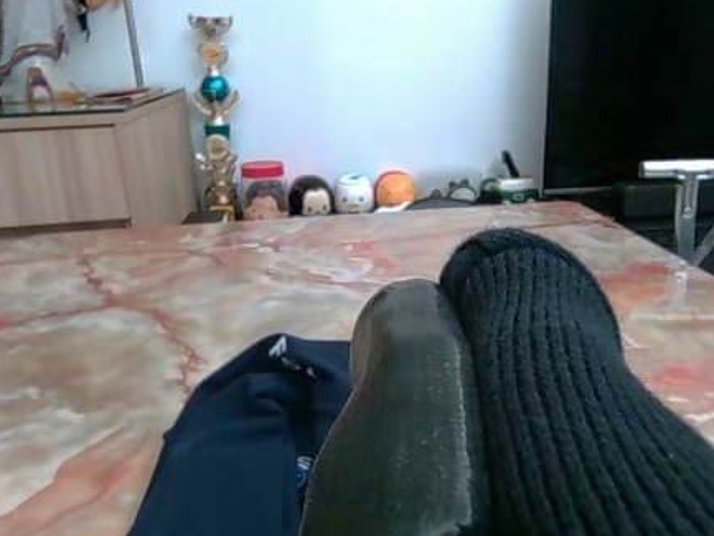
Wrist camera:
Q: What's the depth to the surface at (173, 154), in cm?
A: 141 centimeters
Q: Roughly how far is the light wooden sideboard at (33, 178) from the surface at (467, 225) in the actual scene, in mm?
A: 664 millimeters
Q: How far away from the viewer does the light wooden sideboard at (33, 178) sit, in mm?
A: 1071 millimeters
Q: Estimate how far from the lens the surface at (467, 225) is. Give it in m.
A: 0.94 meters
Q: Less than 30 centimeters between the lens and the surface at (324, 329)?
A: no
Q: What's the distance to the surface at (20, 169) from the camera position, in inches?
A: 42 inches
